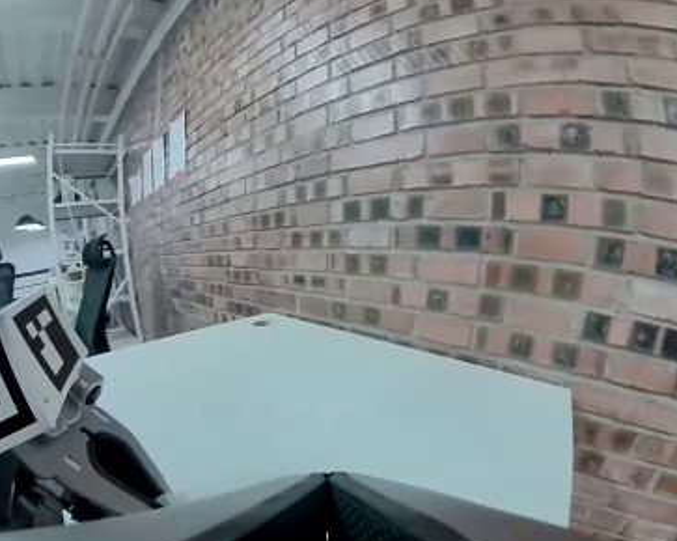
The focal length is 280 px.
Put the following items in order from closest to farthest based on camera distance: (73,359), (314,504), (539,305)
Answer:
(314,504) < (73,359) < (539,305)

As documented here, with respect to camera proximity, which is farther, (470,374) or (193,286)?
(193,286)

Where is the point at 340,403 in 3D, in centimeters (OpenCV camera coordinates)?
(0.4, 18.1, 35.4)

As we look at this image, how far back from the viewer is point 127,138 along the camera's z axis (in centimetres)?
204.3

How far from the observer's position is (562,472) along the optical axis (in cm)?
19.6

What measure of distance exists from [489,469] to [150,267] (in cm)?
217.7

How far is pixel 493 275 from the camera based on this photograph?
474 mm

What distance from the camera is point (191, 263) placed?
1.28 meters

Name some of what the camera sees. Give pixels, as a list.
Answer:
- brick wall (625, 144)

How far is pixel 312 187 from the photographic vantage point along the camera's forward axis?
738mm

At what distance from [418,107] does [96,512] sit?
72.2cm

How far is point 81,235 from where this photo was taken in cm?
258.4

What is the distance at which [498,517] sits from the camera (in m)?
0.06

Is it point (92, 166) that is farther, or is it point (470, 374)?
point (92, 166)

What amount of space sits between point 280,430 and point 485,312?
0.41m

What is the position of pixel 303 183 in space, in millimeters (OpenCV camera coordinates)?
(-92, -232, 758)

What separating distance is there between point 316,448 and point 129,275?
2653mm

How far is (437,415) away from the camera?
1.059 ft
